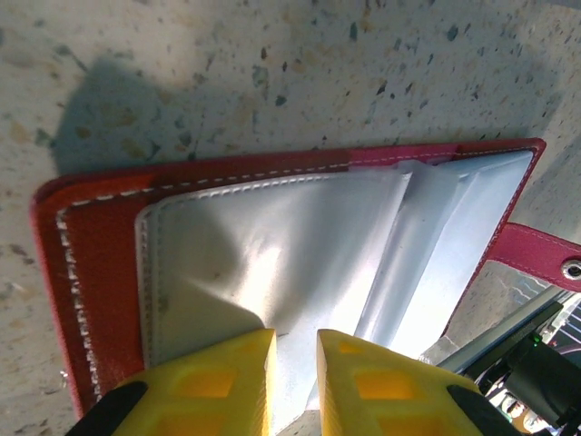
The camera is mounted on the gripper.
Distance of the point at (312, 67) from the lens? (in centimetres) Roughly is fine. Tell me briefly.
Looks like 6 cm.
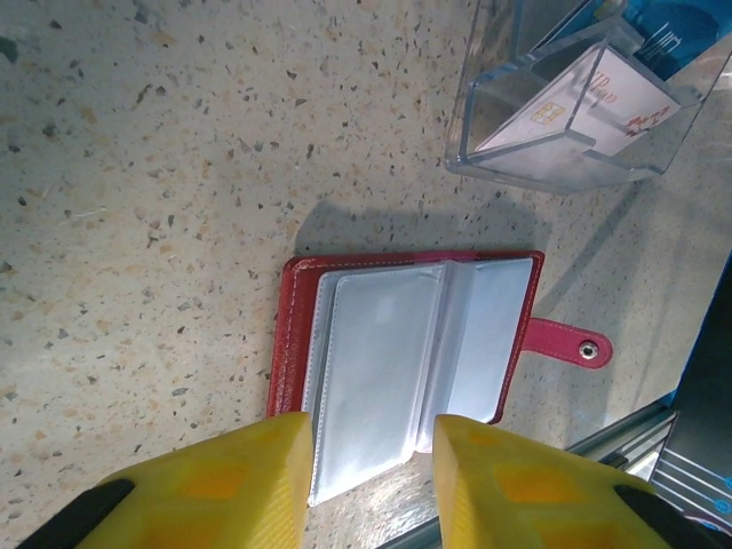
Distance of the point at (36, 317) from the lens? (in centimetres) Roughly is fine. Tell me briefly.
Looks like 10 cm.
